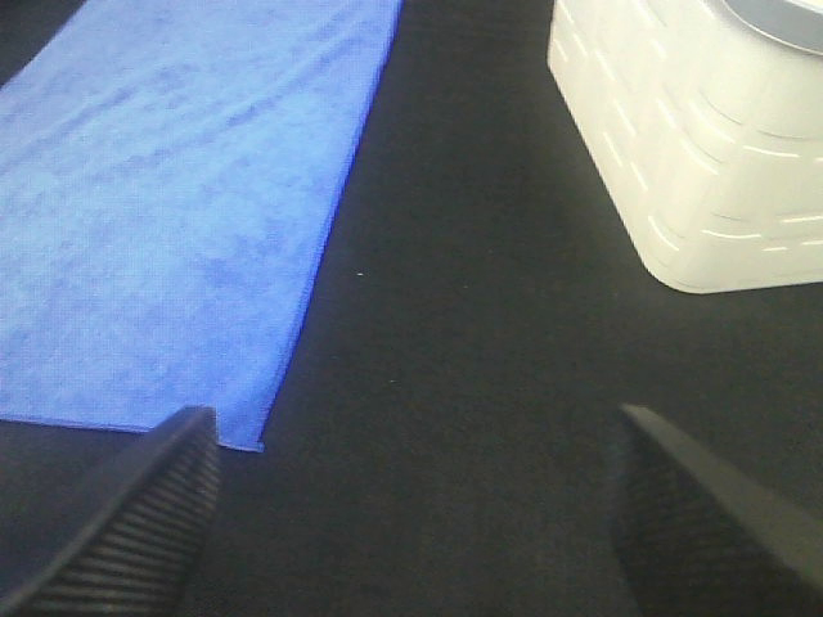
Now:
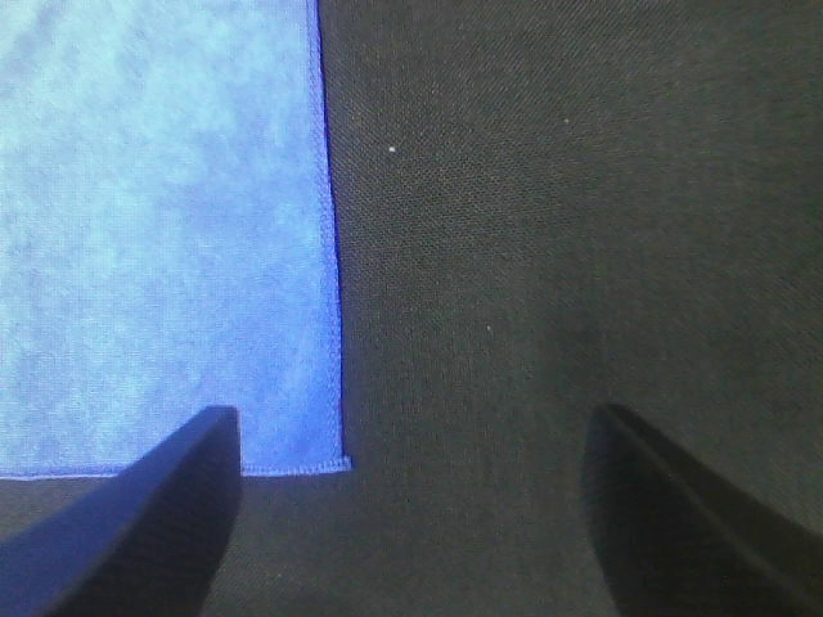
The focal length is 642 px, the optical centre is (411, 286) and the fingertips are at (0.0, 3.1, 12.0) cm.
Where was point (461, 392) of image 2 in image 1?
[359, 416]
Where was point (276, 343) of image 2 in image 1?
[237, 360]
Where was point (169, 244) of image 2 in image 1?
[184, 287]
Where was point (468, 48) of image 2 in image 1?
[429, 243]
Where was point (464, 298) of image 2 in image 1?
[380, 361]
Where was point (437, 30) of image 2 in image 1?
[412, 231]
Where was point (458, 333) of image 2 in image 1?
[369, 380]
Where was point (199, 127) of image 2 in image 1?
[238, 232]
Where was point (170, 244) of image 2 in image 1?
[185, 288]
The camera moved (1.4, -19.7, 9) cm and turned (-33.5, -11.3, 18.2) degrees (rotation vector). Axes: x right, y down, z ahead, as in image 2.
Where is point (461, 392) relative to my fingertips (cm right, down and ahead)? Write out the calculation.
Same point in image 1: (359, 416)
Lens distortion: small
With the camera's turn undone = (359, 416) rotated by (33.5, 11.3, -18.2) degrees = (471, 20)
Shift in y = 20 - 392 = -372 px
Pixels from centre = 20 - 286 = -266 px
Depth = (focal length * move down - pixels from centre * move ahead) / shift = (642 * (-19.7) - (-266) * 9) / (-372) = (-12647.4 - (-2394)) / (-372) = -10253.4 / (-372) = 27.6 cm
Right of the camera = (x - centre x) * depth / focal length = (461 - 411) * 27.6 / 642 = 2.1 cm
Down from the camera = (y - centre y) * depth / focal length = (392 - 286) * 27.6 / 642 = 4.6 cm
Offset = (right, down, depth) - fingertips = (2.1, 4.6, 27.6) - (0.0, 3.1, 12.0) = (2.1, 1.5, 15.6) cm
Would closing now pinch that exact spot? no
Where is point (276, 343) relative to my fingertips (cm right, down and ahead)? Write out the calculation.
Same point in image 1: (237, 360)
Lens distortion: small
With the camera's turn undone = (237, 360) rotated by (33.5, 11.3, -18.2) degrees = (330, 6)
Shift in y = 6 - 343 = -337 px
Pixels from centre = 6 - 286 = -280 px
Depth = (focal length * move down - pixels from centre * move ahead) / shift = (642 * (-19.7) - (-280) * 9) / (-337) = (-12647.4 - (-2520)) / (-337) = -10127.4 / (-337) = 30.1 cm
Right of the camera = (x - centre x) * depth / focal length = (276 - 411) * 30.1 / 642 = -6.3 cm
Down from the camera = (y - centre y) * depth / focal length = (343 - 286) * 30.1 / 642 = 2.7 cm
Offset = (right, down, depth) - fingertips = (-6.3, 2.7, 30.1) - (0.0, 3.1, 12.0) = (-6.3, -0.4, 18.1) cm
Would closing now pinch that exact spot? no
